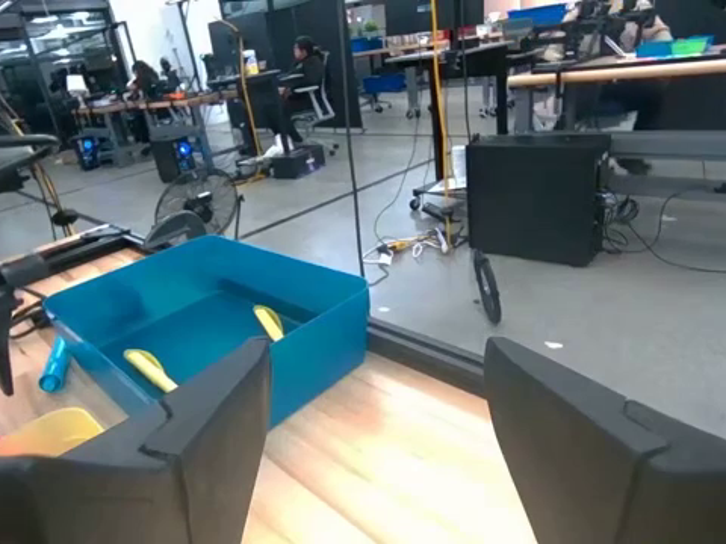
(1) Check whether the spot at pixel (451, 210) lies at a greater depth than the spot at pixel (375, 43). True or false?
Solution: False
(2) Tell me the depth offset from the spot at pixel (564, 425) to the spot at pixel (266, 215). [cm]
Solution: 372 centimeters
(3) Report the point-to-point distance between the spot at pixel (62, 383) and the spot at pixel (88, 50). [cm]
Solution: 593 centimeters
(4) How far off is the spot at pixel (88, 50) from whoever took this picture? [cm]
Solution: 508 centimeters
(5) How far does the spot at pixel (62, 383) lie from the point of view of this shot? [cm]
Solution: 42 centimeters
